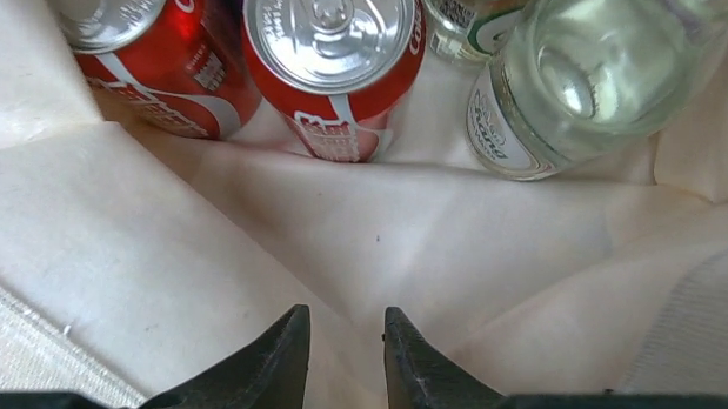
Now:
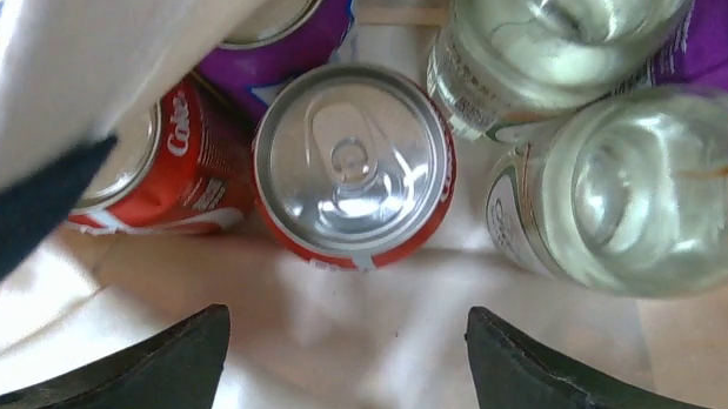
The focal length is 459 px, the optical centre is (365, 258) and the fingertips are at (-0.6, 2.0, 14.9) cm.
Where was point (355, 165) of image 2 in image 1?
[333, 13]
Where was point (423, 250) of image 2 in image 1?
[407, 162]
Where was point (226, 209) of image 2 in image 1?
[224, 101]
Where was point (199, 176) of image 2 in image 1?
[201, 43]
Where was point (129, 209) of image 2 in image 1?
[138, 60]
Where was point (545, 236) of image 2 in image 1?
[522, 108]
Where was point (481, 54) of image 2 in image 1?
out of view
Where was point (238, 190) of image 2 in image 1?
[234, 85]
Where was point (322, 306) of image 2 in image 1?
[309, 206]
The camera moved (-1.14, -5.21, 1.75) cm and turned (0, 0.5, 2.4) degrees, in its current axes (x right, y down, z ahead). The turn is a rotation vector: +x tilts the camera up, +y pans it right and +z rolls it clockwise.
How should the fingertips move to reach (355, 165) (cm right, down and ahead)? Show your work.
Match in image 1: (333, 13)
Lens distortion: small
Without the rotation = (333, 13) rotated by (0, -0.5, -2.4) degrees = (319, 14)
Parallax in y = 14 - 165 = -151 px
Pixels from centre = 14 - 258 = -244 px
Depth = (focal length * move down - pixels from centre * move ahead) / parallax = (459 * (-5.21) - (-244) * 1.75) / (-151) = (-2391.39 - (-427)) / (-151) = -1964.39 / (-151) = 13.0 cm
Right of the camera = (x - centre x) * depth / focal length = (355 - 365) * 13.0 / 459 = -0.3 cm
Down from the camera = (y - centre y) * depth / focal length = (165 - 258) * 13.0 / 459 = -2.6 cm
Offset = (right, down, depth) - fingertips = (-0.3, -2.6, 13.0) - (-0.6, 2.0, 14.9) = (0.3, -4.6, -1.9) cm
Between the fingers? no
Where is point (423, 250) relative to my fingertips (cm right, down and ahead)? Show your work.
Match in image 1: (407, 162)
Lens distortion: small
Without the rotation = (407, 162) rotated by (0, -0.5, -2.4) degrees = (399, 160)
Parallax in y = 160 - 250 = -90 px
Pixels from centre = 160 - 258 = -98 px
Depth = (focal length * move down - pixels from centre * move ahead) / parallax = (459 * (-5.21) - (-98) * 1.75) / (-90) = (-2391.39 - (-171.5)) / (-90) = -2219.89 / (-90) = 24.7 cm
Right of the camera = (x - centre x) * depth / focal length = (423 - 365) * 24.7 / 459 = 3.1 cm
Down from the camera = (y - centre y) * depth / focal length = (250 - 258) * 24.7 / 459 = -0.4 cm
Offset = (right, down, depth) - fingertips = (3.1, -0.4, 24.7) - (-0.6, 2.0, 14.9) = (3.7, -2.4, 9.8) cm
Between the fingers? no
